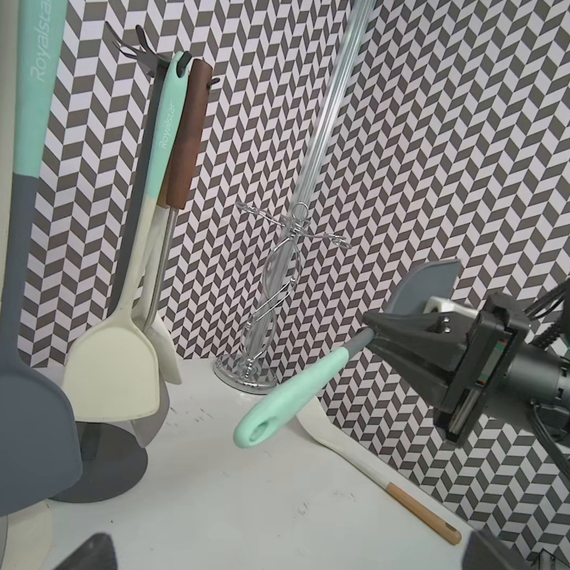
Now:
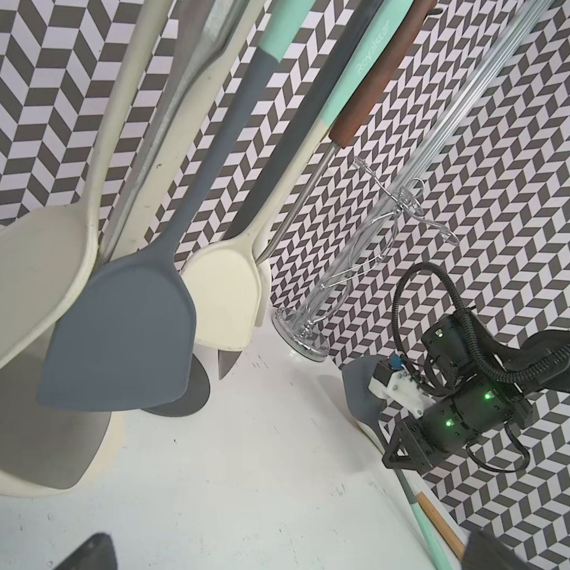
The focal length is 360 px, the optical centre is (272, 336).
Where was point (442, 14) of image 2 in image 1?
[274, 63]
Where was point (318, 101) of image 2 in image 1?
[141, 182]
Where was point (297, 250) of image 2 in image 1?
[220, 298]
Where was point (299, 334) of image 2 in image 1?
[244, 375]
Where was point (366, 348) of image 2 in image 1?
[313, 365]
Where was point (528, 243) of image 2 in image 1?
[412, 225]
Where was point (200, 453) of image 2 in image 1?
[142, 524]
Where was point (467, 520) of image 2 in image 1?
[449, 494]
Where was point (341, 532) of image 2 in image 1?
[305, 551]
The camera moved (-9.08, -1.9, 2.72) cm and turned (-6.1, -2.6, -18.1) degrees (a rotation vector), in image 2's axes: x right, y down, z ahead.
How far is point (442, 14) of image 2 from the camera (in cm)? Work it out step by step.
Match in image 1: (274, 63)
Lens distortion: small, but non-square pixels can throw off triangulation
Estimated depth ≈ 60.2 cm
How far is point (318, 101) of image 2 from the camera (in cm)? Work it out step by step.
Match in image 1: (141, 182)
Lens distortion: small, but non-square pixels can throw off triangulation
Estimated depth ≈ 29.1 cm
